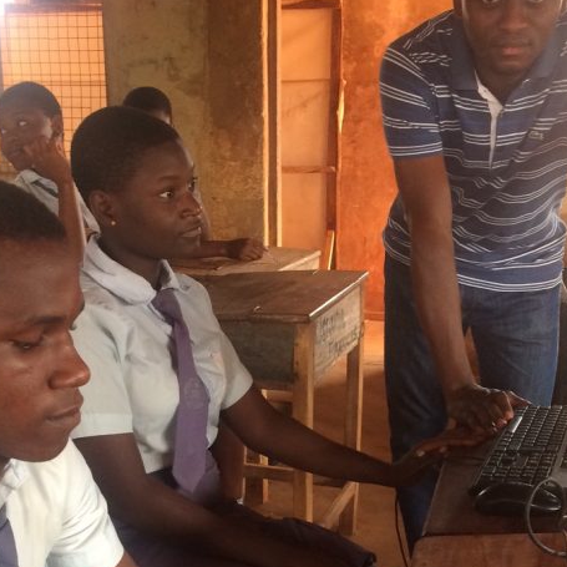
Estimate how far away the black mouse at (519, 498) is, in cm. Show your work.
Edge pixels: (473, 499), (566, 496)
Physical size ≈ 12.7 cm
Size in pixels = √((566 - 473)² + (499 - 496)²) = 93 px
Focal length ≈ 1000 px
Distance from the camera = focal length × physical size / size in pixels = 1000 × 12.7 / 93 = 136.6 cm
